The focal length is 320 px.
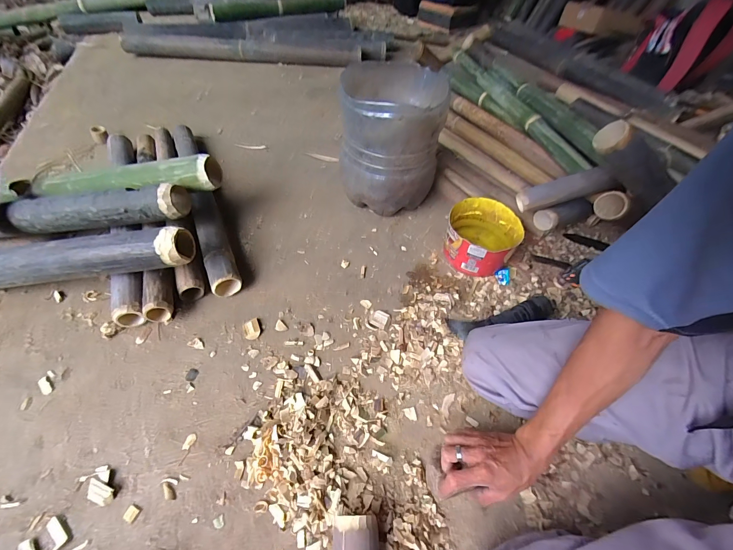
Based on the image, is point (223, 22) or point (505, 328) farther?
point (223, 22)

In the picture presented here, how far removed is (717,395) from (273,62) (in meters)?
1.59

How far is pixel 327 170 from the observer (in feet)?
2.97

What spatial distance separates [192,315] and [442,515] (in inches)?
21.03

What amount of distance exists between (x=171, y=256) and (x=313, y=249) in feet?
0.93

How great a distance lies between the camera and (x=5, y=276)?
53.7 centimetres

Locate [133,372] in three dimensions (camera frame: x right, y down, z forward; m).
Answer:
(-0.393, 0.164, 0.531)

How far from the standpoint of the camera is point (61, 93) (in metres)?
1.10

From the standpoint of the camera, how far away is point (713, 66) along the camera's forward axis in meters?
1.11

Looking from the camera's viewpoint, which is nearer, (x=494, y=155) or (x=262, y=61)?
(x=494, y=155)

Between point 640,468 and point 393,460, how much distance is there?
0.38m

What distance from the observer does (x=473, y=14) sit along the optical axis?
53.96 inches

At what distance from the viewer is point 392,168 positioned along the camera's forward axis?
0.67 metres

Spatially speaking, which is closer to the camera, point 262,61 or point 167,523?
point 167,523

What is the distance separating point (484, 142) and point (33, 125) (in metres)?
1.32

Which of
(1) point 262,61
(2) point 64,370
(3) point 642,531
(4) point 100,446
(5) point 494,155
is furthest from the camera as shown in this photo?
(1) point 262,61

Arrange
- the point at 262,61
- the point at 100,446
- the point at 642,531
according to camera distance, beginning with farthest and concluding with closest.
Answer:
1. the point at 262,61
2. the point at 100,446
3. the point at 642,531

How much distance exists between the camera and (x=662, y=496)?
0.47m

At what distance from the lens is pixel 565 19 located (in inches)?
50.00

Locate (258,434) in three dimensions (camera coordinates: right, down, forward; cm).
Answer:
(-16.6, 24.6, 48.5)

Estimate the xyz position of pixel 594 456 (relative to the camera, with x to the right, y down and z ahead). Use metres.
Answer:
(0.351, 0.280, 0.485)

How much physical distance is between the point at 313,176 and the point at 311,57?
730 mm

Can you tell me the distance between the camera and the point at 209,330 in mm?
587
